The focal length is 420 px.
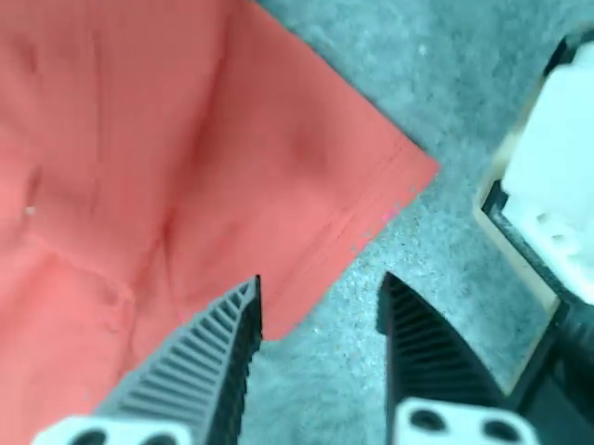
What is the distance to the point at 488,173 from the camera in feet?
0.54

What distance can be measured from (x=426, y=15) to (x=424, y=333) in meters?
0.11

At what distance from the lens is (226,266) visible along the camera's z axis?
17.9cm

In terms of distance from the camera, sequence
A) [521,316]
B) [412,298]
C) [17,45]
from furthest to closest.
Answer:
[521,316] → [17,45] → [412,298]

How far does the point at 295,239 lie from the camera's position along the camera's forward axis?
0.17 metres

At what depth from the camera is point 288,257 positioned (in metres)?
0.18

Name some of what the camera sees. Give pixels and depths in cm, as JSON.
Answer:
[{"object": "flat red cotton shirt", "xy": [138, 167], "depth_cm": 15.7}, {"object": "bare grey carpet-like table cover", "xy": [371, 54], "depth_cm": 15.0}]

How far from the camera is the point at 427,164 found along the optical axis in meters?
0.16

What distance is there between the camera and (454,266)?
0.18 m

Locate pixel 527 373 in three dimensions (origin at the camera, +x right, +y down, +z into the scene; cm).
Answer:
(10.5, 6.9, 19.3)

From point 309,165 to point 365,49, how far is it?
0.05 metres

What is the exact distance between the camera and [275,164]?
0.16 m

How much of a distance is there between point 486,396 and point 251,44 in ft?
0.42

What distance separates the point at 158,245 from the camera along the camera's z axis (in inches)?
6.77

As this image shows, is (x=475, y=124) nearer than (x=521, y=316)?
Yes

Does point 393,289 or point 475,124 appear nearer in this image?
point 393,289

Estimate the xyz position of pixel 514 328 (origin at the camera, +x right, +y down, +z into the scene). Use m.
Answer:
(0.096, 0.047, 0.187)

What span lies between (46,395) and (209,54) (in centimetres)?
17.3
